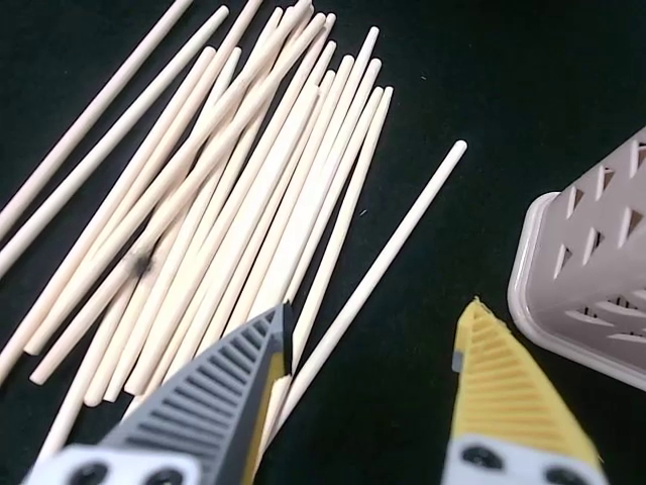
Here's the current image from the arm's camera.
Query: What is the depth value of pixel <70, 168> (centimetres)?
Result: about 18.8 cm
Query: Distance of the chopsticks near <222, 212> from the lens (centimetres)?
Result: about 18.5 cm
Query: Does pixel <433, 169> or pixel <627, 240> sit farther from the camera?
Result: pixel <433, 169>
